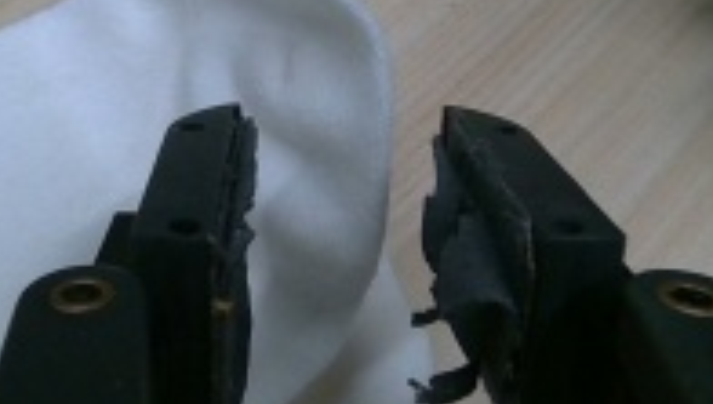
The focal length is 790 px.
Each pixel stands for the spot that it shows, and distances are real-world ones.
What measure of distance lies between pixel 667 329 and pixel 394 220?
0.267 feet

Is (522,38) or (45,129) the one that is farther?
(522,38)

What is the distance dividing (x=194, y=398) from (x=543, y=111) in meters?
0.116

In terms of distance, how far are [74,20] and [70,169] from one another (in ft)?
0.086

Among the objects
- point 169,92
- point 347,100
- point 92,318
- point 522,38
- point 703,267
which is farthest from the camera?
point 522,38

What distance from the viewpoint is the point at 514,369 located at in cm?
7.7

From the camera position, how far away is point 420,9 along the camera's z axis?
0.177 meters

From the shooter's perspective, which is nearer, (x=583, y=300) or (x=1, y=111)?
(x=583, y=300)

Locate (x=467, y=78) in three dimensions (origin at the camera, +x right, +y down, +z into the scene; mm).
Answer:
(23, -27, 170)

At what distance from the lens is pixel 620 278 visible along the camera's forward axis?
74 mm

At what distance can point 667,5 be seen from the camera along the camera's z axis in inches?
7.46

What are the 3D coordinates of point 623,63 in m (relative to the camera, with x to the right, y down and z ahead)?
(0.059, -0.031, 0.179)

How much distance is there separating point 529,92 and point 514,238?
9.9cm

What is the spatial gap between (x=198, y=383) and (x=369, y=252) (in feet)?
0.095

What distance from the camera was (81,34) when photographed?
0.393 feet

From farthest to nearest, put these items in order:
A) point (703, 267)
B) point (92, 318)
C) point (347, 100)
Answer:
1. point (703, 267)
2. point (347, 100)
3. point (92, 318)

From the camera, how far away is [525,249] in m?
0.075

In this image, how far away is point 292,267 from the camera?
97 millimetres

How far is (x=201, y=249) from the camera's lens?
71mm

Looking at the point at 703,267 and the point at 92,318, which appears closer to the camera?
the point at 92,318

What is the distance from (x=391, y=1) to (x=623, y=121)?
0.056m

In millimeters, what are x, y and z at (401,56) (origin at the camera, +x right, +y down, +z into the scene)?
(10, -32, 170)

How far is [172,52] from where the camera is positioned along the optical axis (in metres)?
0.116
